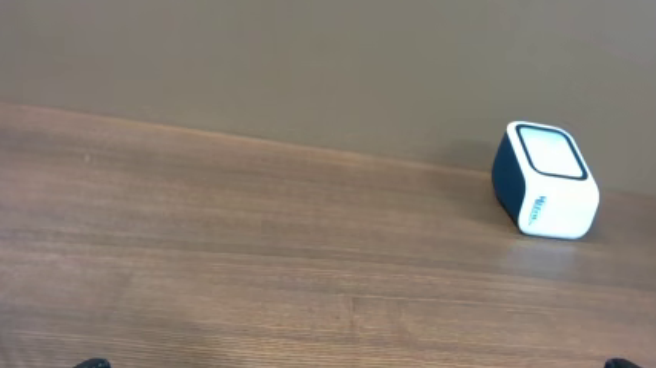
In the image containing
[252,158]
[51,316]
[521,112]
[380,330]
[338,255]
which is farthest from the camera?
[521,112]

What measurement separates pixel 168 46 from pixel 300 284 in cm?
33.3

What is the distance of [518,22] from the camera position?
57.0 cm

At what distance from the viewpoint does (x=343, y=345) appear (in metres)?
0.339

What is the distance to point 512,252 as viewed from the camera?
0.489 m

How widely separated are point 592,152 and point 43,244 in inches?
25.05

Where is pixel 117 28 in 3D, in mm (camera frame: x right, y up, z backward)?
(-227, 168, -564)

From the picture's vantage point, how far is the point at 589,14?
56.9cm

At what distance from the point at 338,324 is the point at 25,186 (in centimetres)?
30.1

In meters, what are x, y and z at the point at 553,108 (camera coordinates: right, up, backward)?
(0.288, 0.097, -0.621)

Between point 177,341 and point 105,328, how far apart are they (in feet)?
0.150

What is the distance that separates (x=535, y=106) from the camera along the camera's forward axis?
0.620m

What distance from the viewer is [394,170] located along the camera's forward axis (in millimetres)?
608

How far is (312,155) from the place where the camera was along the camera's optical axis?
0.608m

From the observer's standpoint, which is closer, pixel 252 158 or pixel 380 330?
pixel 380 330

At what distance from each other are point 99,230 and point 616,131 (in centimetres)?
62.1

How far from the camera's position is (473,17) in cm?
56.7

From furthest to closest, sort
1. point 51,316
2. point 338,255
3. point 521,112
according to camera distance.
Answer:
point 521,112, point 338,255, point 51,316

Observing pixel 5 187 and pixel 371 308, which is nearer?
pixel 371 308

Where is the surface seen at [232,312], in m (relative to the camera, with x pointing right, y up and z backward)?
(-0.066, -0.090, -0.351)

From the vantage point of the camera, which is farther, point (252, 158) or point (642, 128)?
point (642, 128)

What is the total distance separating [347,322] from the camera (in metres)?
0.360

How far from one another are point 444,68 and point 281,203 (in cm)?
26.2
